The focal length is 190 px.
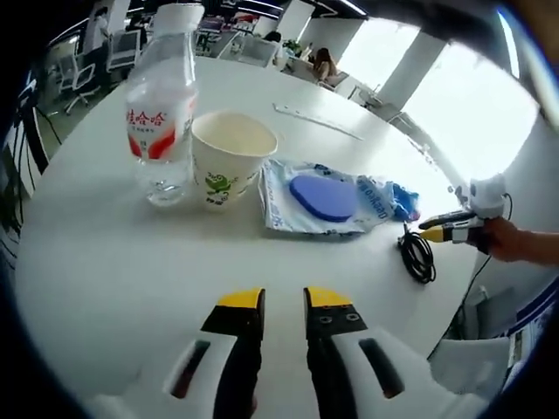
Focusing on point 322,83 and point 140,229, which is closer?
point 140,229

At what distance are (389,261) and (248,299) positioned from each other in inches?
9.02

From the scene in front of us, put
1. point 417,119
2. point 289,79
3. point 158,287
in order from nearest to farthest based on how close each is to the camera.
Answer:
point 158,287, point 289,79, point 417,119

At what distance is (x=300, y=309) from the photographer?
153 millimetres

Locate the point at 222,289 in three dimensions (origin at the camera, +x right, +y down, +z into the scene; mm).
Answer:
(-53, 69, 139)

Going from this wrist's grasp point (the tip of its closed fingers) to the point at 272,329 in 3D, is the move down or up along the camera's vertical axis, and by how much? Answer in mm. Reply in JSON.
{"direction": "down", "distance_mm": 54}

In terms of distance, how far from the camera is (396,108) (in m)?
1.284

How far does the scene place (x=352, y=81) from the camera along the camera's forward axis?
245.0 cm

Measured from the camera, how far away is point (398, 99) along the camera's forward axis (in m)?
2.137

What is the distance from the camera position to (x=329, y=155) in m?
0.351

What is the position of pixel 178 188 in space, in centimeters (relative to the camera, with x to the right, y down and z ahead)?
(-10.2, -1.9, 15.5)

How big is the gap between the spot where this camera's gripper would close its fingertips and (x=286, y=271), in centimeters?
5.0

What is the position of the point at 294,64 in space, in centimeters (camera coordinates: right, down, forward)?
(17.3, -255.1, 253.8)

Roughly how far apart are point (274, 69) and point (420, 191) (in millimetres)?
2527

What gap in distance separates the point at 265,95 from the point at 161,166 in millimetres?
433

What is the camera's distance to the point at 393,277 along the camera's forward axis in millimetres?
220

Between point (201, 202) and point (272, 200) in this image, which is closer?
point (201, 202)

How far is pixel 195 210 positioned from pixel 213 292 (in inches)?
3.32

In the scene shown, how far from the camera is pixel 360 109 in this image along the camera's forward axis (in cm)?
91.8

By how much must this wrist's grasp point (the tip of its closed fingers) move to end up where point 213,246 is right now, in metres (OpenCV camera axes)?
(-0.064, -0.015, 0.035)

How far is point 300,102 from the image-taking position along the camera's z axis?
0.513m

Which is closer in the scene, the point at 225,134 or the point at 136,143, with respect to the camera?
the point at 136,143

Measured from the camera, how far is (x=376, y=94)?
8.282 feet

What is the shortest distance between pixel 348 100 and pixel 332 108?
47.2 cm

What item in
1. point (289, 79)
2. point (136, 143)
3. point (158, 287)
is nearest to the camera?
point (136, 143)

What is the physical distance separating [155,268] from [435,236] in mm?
391

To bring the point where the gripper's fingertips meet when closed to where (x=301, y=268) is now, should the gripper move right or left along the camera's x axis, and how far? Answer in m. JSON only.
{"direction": "right", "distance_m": 0.020}
